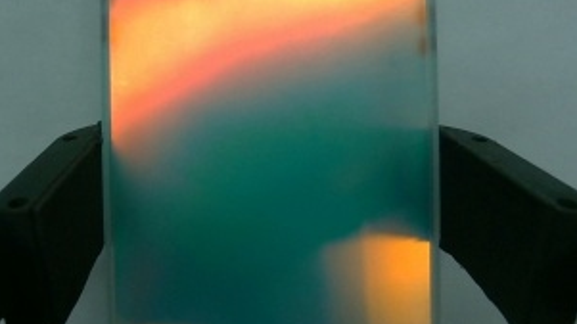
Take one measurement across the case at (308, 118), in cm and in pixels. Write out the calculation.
True span ≈ 6.3 cm
Endpoints: (110, 118), (434, 118)
Apparent span = 434 − 110 = 324 px
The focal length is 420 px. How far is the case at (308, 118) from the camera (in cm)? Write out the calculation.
Depth = focal length × true span / apparent span = 420 × 6.3 / 324 = 8.2 cm
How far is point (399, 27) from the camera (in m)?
0.080
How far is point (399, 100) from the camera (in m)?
0.080
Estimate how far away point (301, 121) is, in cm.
7.9
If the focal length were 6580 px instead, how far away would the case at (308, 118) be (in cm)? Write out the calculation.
Depth = focal length × true span / apparent span = 6580 × 6.3 / 324 = 127.9 cm
